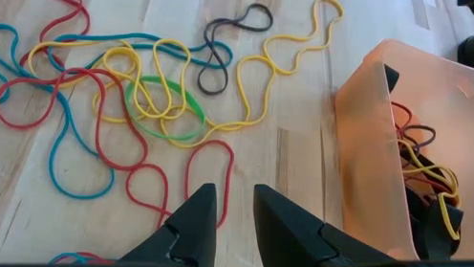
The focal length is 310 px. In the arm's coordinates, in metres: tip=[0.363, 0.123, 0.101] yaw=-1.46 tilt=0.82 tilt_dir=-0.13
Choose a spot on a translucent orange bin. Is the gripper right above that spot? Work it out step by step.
Translucent orange bin: at (444, 90)
Where the gripper would land: (185, 242)
Error right in the image ≈ 0.243 m
Error up in the image ≈ 0.146 m
Image right, in the arm's axes = (cos(yaw), sin(yaw)) = (cos(-1.46), sin(-1.46)) = (0.111, -0.994)
Image up, in the arm's axes = (-sin(yaw), cos(yaw)) = (0.994, 0.111)
Move = error right * image right + error up * image up = 0.243 * (0.111, -0.994) + 0.146 * (0.994, 0.111) = (0.172, -0.225) m
Goal = tip + move = (0.363, 0.123) + (0.172, -0.225) = (0.535, -0.102) m
Distance to move = sqrt(0.172^2 + (-0.225)^2) = 0.283 m
Lined up (within 0.02 m)? 0.283 >= 0.02, so no
